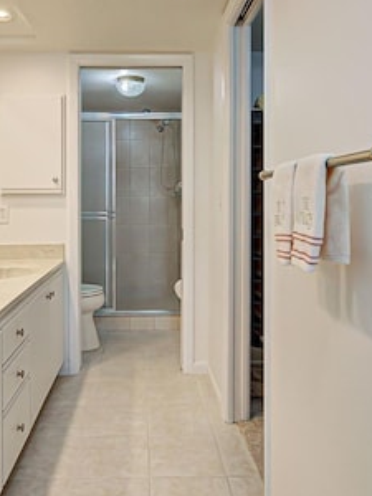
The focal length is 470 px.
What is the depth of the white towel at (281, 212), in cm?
112.7
